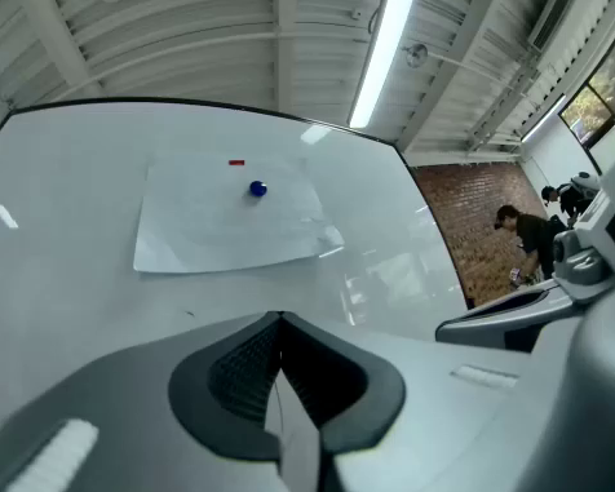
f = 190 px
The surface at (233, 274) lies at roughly 25cm from the camera.
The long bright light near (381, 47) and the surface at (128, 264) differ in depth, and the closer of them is the surface at (128, 264).
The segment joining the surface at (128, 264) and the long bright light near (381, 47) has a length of 163cm.
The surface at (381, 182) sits 49cm from the camera.
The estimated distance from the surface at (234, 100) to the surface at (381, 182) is 165cm.
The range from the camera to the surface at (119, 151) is 21cm.
